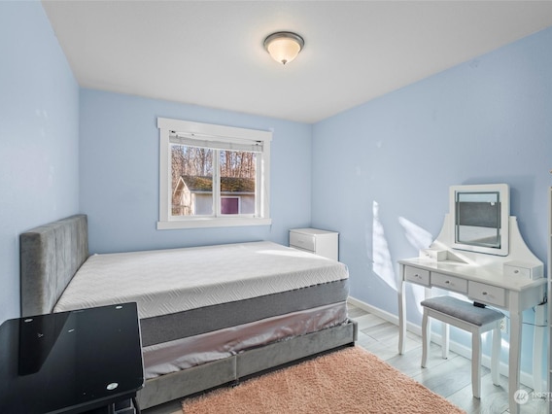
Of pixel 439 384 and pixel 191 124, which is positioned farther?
pixel 191 124

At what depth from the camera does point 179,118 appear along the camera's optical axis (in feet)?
11.2

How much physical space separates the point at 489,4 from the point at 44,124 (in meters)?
2.83

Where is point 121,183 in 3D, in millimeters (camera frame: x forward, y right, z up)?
(3136, -1723, 268)

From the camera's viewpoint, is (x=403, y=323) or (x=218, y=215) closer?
(x=403, y=323)

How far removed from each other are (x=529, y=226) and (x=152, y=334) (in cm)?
268

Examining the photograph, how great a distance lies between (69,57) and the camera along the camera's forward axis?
7.67 ft

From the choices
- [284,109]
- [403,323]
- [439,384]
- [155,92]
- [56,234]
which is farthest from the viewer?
[284,109]

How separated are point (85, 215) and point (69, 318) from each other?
2.15 m

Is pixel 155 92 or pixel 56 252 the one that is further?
pixel 155 92

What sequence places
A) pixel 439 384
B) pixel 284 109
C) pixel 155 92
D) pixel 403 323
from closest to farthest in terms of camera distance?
pixel 439 384
pixel 403 323
pixel 155 92
pixel 284 109

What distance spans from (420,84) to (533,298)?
2033 mm

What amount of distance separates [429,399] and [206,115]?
3.51m

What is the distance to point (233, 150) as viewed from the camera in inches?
149

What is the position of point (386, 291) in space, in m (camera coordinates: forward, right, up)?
(3.14, 1.23, -0.94)

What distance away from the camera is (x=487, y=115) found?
7.37 ft

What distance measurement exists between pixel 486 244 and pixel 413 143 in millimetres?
1139

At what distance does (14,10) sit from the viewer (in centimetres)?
132

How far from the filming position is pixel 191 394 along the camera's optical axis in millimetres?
1873

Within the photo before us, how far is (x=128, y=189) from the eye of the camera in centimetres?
317

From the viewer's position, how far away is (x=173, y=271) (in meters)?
2.29

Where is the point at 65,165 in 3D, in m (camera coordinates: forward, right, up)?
(2.34, -1.76, 0.35)

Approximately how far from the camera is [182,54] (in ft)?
7.49
